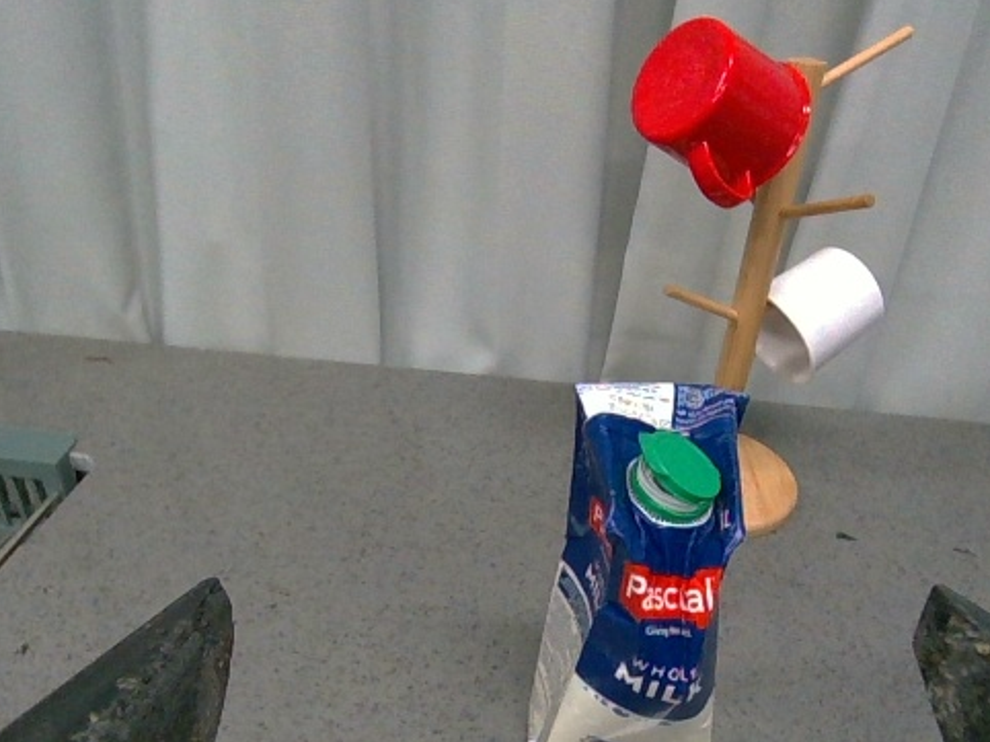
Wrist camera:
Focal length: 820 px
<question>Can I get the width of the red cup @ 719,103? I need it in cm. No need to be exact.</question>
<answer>In reality, the red cup @ 719,103 is 9 cm wide.</answer>
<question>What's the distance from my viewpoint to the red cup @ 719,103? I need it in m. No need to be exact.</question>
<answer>The camera sees the red cup @ 719,103 at a depth of 0.40 m.</answer>
